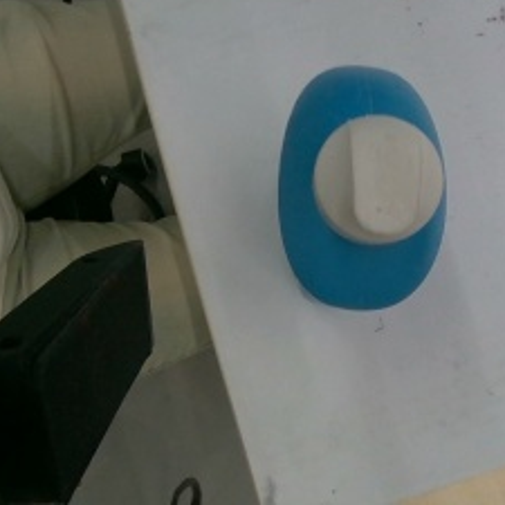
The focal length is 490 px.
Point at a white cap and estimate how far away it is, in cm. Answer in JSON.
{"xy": [380, 171], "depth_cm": 11.4}
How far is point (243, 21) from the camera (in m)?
0.327
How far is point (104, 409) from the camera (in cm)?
8.0
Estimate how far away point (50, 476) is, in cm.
6.6
